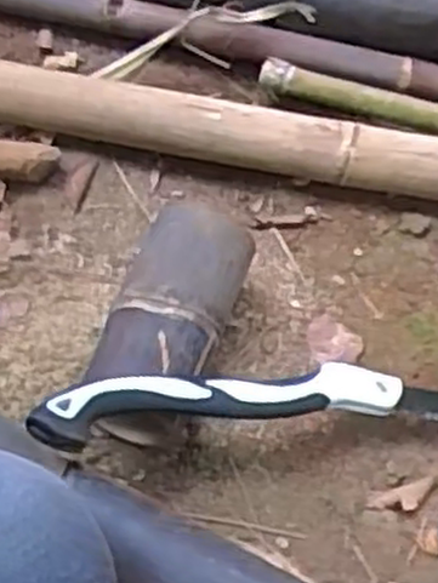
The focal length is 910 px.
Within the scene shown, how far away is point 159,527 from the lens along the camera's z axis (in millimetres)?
690

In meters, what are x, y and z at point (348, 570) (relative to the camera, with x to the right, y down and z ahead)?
(0.111, 0.241, 0.800)

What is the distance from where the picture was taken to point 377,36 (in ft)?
3.35

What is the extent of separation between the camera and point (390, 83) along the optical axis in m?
1.02

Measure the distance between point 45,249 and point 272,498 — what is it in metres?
0.33

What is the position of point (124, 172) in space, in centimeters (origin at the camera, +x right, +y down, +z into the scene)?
(-10.2, -12.7, 97.0)

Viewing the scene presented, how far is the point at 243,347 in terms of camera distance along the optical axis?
88.5cm

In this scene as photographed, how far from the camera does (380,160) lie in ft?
3.06

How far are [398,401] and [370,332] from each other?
11.9cm

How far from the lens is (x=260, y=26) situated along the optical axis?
1.01 m

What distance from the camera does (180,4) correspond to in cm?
101.7

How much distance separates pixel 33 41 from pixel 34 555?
0.84 metres

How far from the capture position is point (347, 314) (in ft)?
3.00

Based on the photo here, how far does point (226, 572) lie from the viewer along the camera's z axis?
0.67 metres

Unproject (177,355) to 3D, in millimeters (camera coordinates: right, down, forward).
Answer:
(-35, 54, 761)
